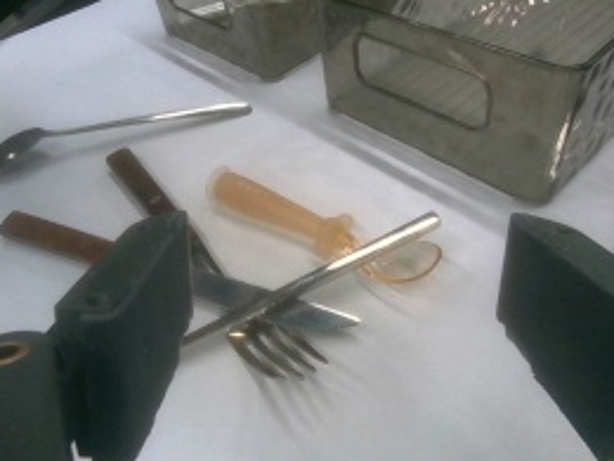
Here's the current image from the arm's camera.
Is the fork at 272,343 at a shallower depth than the spot at 12,265? Answer in JSON. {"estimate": true}
hey which is further back, the spot at 107,381 or the spot at 171,405
Answer in JSON. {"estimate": "spot at 171,405"}
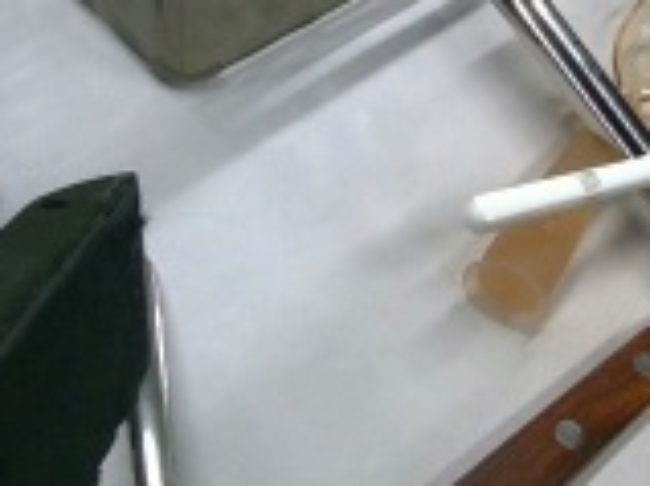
Is the spot at 647,398 at a shallower depth than the spot at 120,328? Answer in JSON. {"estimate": false}
hey which is further back, the spot at 91,377 or the spot at 500,51
Answer in JSON. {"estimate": "spot at 500,51"}
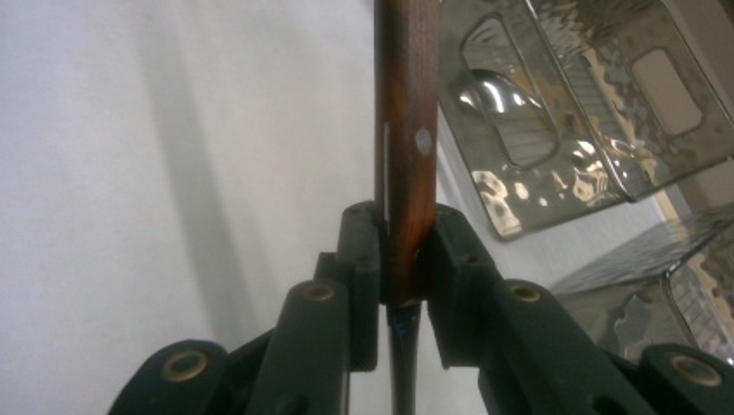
Is the spot at 627,287 at a shallower depth than the fork at 407,130? Answer in JSON. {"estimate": false}
hey which is further back, the spot at 717,161 or the spot at 187,28
Answer in JSON. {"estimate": "spot at 717,161"}
